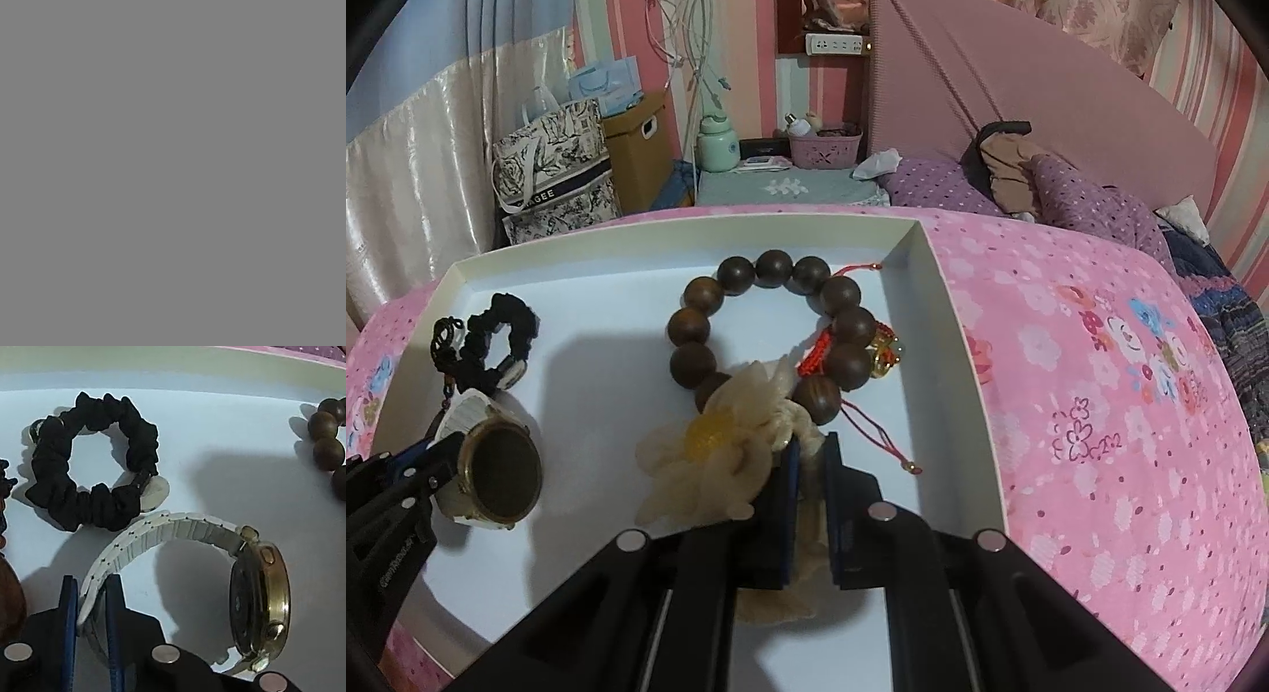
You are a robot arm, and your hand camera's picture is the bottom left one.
how far is it the gold-rimmed round wristwatch located at [257, 599] to pixel [343, 597]
3.1 inches.
Identify whichever of pixel [3, 575] and the black fabric scrunchie located at [93, 461] lies farther from the camera.
The black fabric scrunchie located at [93, 461].
Of the gold-rimmed round wristwatch located at [257, 599] and pixel [298, 373], which one is farther from the camera?
Pixel [298, 373].
distance camera pixel [110, 463]
6.5 inches.
In this image, is pixel [343, 597] over 13 inches away from the camera? Write 1 for yes and 0 for no.
0
